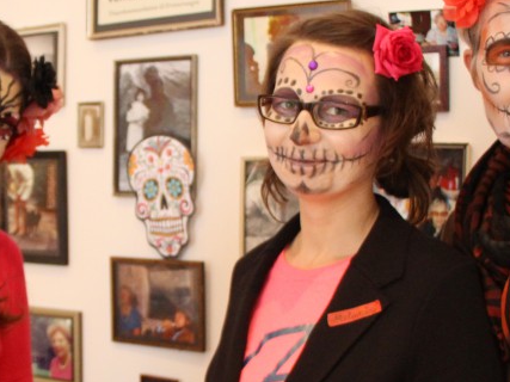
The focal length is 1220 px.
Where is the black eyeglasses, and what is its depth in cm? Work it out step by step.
Location: (317, 111)
Edges: (256, 106), (381, 115)
Size in the image = sqrt((381 - 256)**2 + (115 - 106)**2) = 125 px
Real size ~ 13.7 cm
Distance = focal length * real size / size in the image = 1220 * 13.7 / 125 = 133.7 cm
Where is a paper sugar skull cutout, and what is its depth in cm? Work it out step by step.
Location: (163, 190)
Edges: (157, 135), (170, 257)
Size in the image = sqrt((170 - 157)**2 + (257 - 135)**2) = 123 px
Real size ~ 20.3 cm
Distance = focal length * real size / size in the image = 1220 * 20.3 / 123 = 201.3 cm
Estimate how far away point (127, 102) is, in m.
2.085
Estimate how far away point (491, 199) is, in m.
1.347
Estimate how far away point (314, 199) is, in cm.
135.5
